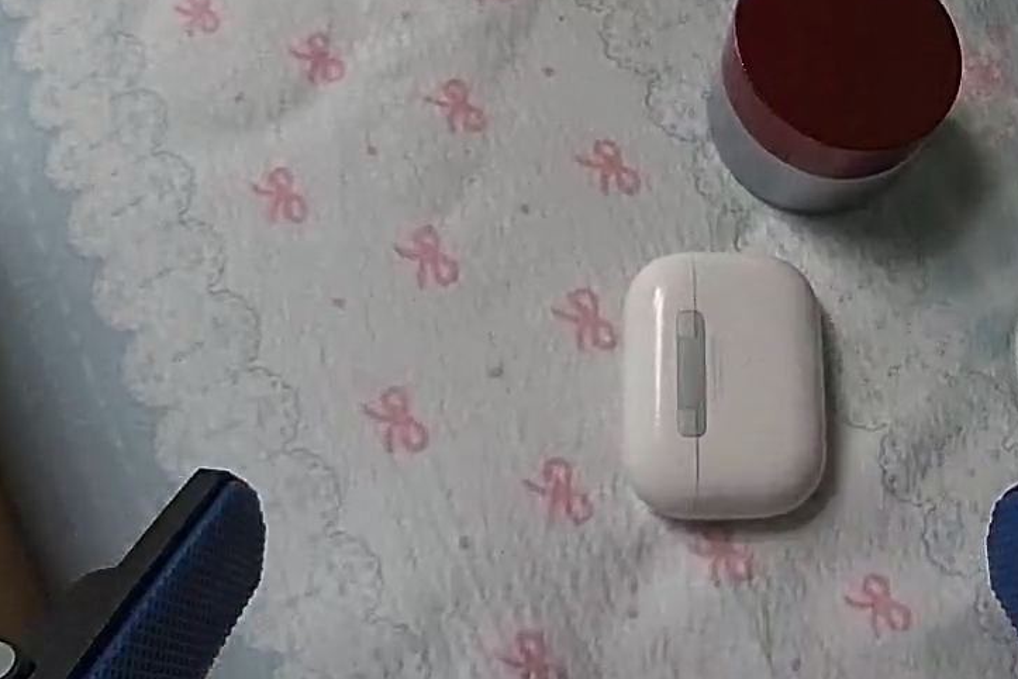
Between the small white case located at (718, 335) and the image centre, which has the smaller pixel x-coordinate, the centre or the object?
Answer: The centre
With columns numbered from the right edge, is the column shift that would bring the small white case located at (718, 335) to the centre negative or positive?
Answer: Positive
